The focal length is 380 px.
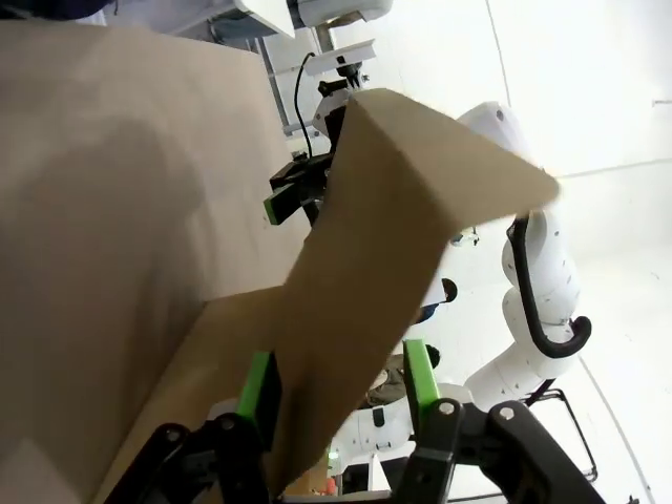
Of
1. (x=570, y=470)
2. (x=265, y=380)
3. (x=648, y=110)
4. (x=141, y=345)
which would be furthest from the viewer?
(x=648, y=110)

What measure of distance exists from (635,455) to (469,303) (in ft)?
7.91

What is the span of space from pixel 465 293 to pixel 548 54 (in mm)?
2743

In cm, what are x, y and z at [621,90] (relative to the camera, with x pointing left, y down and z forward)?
(-299.7, -175.8, 293.2)

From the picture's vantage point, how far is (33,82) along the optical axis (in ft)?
0.54

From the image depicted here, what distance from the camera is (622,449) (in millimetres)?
2162

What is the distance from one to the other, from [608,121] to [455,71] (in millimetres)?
1789

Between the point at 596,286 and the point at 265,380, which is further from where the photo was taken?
the point at 596,286

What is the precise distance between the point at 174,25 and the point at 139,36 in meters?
0.57

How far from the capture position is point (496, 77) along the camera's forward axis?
313.3 cm

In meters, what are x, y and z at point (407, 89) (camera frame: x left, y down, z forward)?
(-0.663, -1.568, 3.289)

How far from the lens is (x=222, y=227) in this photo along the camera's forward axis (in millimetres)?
419

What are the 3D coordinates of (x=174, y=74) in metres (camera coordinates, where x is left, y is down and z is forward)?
(0.174, -0.197, 0.350)

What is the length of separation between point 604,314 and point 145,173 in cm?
426.0

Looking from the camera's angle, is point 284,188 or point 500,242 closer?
point 284,188

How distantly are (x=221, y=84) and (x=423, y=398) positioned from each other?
0.50 meters

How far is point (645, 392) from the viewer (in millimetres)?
2446

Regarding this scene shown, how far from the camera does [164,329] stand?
28.3 cm

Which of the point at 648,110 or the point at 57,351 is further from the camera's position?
the point at 648,110

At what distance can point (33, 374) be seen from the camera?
0.496 ft

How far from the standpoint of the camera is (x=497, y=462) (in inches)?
3.56

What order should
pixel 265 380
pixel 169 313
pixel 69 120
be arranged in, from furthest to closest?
pixel 169 313
pixel 69 120
pixel 265 380

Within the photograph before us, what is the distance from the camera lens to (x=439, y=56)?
311.3cm
